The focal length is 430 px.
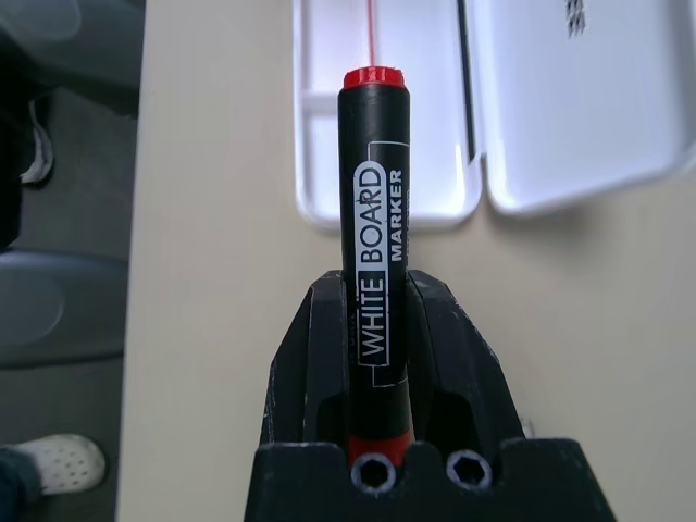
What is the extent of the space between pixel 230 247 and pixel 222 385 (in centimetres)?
6.4

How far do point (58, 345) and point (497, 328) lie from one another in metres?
0.324

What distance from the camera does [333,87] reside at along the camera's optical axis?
21.6 cm

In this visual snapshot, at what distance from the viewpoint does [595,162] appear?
0.549 ft

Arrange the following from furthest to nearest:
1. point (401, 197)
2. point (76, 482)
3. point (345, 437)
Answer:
point (76, 482) → point (401, 197) → point (345, 437)

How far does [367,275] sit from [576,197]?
0.119m

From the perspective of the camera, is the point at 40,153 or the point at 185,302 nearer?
the point at 185,302

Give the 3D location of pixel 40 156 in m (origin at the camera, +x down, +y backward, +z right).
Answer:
(-0.237, -0.957, -0.680)

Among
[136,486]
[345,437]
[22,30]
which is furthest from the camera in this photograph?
[22,30]

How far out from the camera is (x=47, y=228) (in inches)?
37.34

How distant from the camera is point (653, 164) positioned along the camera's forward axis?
0.491 feet

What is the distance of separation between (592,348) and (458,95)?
0.146 m

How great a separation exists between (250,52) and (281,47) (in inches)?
0.63

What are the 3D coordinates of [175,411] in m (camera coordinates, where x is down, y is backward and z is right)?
(0.068, -0.191, -0.074)

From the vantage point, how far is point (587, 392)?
209 mm

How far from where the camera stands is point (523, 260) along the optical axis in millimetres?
215

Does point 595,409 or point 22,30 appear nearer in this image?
point 595,409

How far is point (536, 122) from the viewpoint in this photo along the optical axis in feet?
0.621

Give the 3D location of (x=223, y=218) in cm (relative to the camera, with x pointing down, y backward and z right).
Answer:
(-2.0, -20.4, -5.6)

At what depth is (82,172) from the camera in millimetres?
967

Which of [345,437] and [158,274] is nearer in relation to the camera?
[345,437]

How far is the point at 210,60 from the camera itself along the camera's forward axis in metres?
0.215

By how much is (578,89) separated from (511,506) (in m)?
0.174
